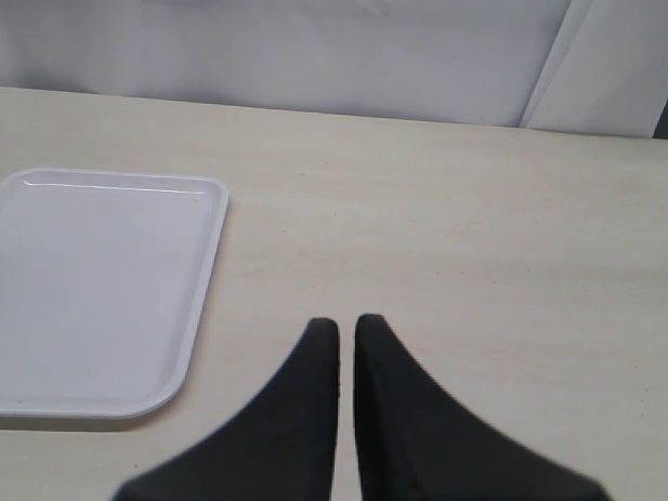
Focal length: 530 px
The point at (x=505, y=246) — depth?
48.1 cm
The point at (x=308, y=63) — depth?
65.8 cm
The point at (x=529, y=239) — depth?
49.4 cm
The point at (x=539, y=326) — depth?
40.4 cm
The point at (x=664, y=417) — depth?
34.9 cm
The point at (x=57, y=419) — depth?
30.9 cm
